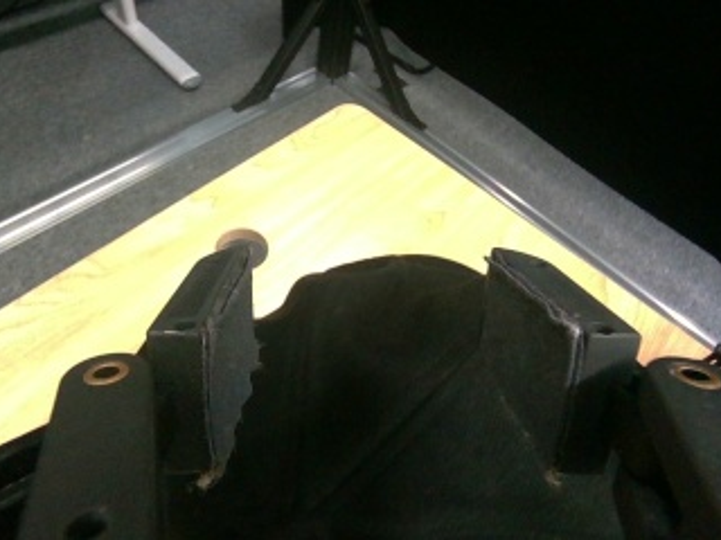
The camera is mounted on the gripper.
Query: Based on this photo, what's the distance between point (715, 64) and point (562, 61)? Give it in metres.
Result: 0.32
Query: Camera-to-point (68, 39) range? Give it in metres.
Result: 1.45
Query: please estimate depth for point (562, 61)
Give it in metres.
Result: 1.28
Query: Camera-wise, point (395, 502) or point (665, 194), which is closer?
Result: point (395, 502)
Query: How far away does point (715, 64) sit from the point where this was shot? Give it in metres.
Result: 1.06
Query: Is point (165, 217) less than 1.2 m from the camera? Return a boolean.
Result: true
